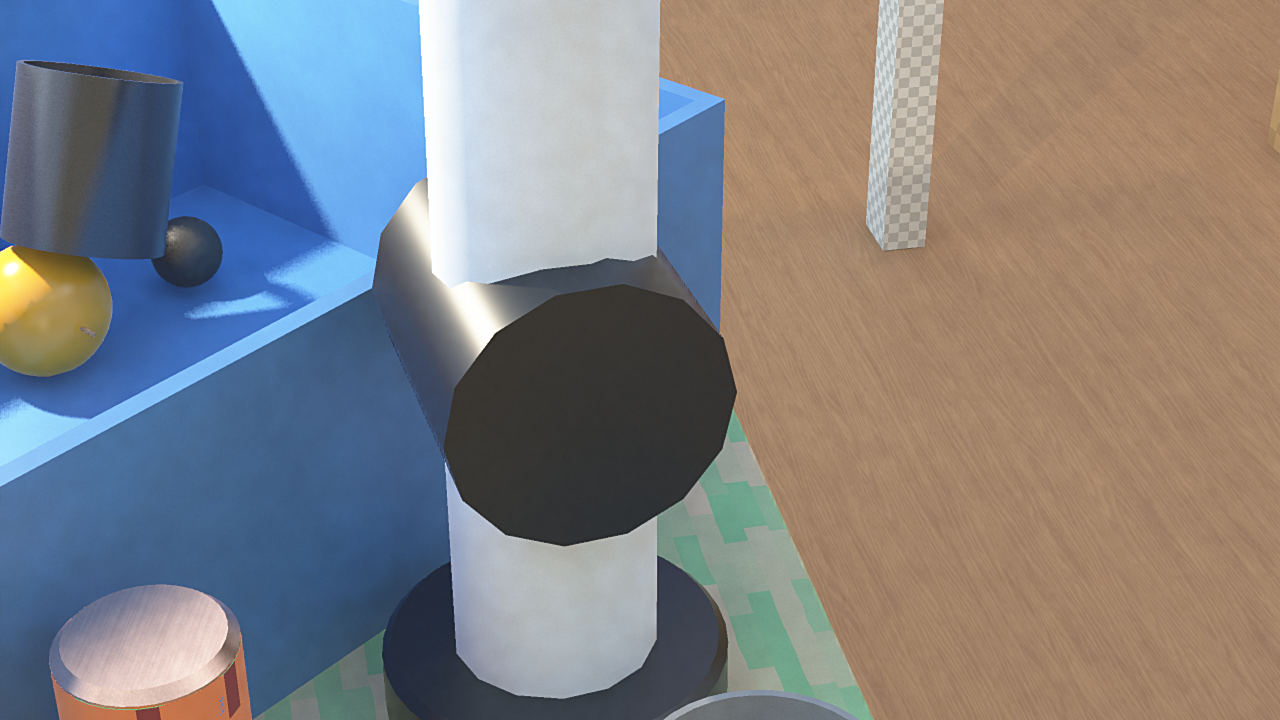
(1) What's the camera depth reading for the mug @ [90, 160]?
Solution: 41.5 in.
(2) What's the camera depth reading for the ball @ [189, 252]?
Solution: 46.0 in.
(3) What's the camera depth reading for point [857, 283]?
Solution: 110.5 in.
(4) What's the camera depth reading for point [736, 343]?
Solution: 105.4 in.
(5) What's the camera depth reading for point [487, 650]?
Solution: 33.3 in.
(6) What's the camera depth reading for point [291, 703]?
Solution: 35.3 in.
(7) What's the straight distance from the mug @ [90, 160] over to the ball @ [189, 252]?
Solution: 4.9 in.
